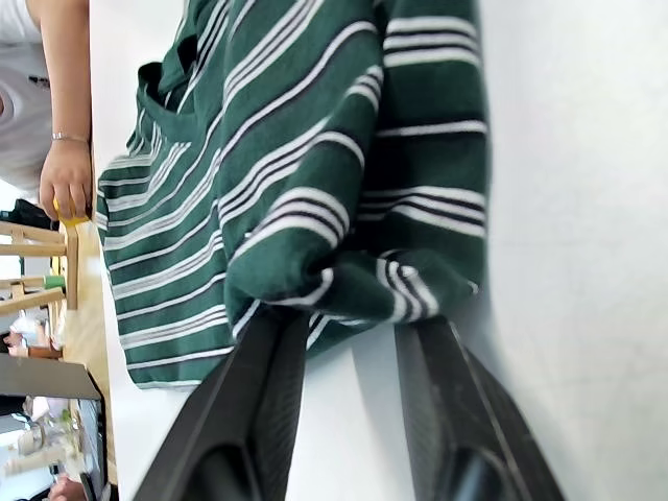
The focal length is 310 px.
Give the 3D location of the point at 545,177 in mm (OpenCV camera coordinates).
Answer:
(47, -22, 73)

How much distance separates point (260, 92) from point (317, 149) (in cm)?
6.2

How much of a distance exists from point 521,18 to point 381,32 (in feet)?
0.117

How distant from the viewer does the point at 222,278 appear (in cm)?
17.4

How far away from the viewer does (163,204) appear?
0.241 metres

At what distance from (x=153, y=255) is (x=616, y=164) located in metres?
0.271

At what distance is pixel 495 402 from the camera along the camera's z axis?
0.192 ft

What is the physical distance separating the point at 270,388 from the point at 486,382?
0.042m

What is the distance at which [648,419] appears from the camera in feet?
0.201

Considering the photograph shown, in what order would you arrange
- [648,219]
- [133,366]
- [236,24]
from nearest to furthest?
[648,219] < [236,24] < [133,366]

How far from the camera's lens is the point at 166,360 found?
0.222 meters

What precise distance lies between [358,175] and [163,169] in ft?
0.730

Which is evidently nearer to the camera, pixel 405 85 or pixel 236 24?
pixel 405 85

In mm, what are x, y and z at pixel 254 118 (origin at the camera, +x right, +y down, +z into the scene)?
(-34, -60, 124)

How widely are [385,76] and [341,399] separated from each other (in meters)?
0.105

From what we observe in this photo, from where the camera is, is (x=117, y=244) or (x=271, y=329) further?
(x=117, y=244)

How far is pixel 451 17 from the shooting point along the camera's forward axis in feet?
0.254

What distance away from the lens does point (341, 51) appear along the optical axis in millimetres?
94

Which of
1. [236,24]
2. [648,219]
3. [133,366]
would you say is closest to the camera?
[648,219]

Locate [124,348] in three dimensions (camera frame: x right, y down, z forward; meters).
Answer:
(-0.178, 0.064, 0.261)

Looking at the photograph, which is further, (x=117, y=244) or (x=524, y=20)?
(x=117, y=244)

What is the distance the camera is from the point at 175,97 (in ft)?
0.727

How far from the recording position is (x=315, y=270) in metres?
0.070
